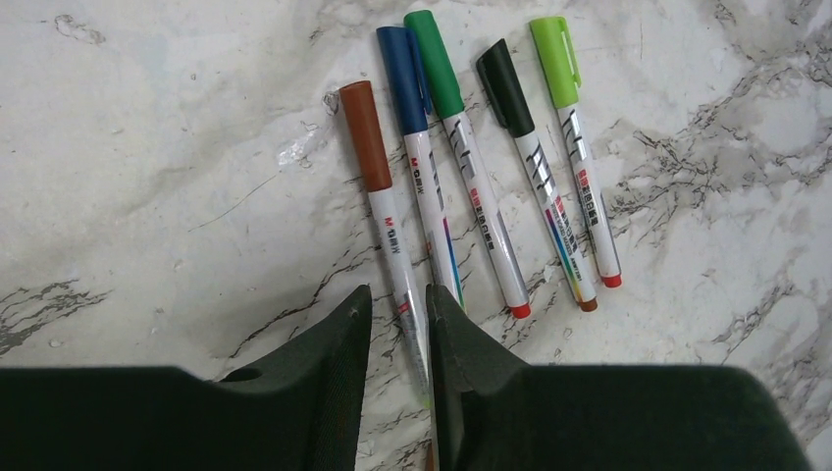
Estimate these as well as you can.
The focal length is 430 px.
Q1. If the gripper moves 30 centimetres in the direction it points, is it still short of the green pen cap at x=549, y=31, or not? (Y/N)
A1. N

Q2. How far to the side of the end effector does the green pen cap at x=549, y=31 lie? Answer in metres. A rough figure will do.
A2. right 0.07 metres

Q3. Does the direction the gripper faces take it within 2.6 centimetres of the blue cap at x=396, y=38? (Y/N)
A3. N

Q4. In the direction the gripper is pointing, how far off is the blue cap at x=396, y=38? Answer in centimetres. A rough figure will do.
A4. 8 centimetres

